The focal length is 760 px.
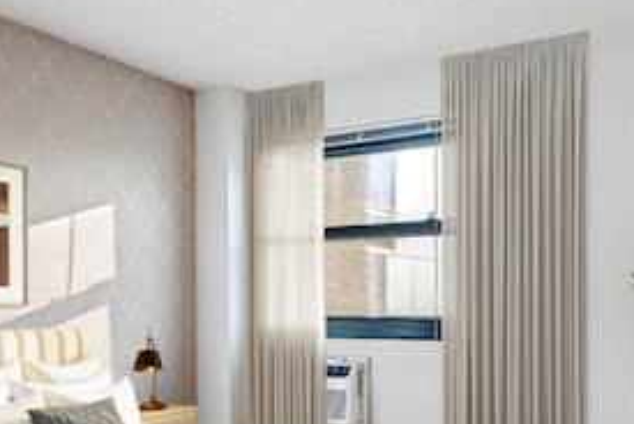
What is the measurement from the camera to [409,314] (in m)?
4.93

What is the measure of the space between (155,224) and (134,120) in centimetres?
65

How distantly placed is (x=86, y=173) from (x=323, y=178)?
1.57 m

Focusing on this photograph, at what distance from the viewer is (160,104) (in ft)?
16.7

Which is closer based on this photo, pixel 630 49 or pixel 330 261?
pixel 630 49

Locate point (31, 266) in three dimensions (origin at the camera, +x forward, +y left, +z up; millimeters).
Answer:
(4110, 1520, -301)

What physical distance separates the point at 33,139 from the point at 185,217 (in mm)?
1267

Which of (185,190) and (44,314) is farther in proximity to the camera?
(185,190)

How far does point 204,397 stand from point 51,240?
1.56 meters

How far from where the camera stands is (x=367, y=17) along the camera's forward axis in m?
4.09

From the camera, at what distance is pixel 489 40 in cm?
443

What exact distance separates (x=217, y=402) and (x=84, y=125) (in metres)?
1.96

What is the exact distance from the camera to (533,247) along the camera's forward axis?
14.0 feet

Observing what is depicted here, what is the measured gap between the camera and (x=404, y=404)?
4767 millimetres

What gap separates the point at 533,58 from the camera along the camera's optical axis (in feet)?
14.5

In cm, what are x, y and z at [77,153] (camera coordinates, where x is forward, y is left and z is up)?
(443, 135, 31)

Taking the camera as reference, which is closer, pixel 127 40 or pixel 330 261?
pixel 127 40

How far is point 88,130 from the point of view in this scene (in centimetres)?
453

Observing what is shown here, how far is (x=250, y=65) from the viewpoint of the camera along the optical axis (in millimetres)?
4876

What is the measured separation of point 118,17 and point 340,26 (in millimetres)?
1140

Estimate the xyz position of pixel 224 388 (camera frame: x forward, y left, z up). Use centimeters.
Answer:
(504, 62, -119)
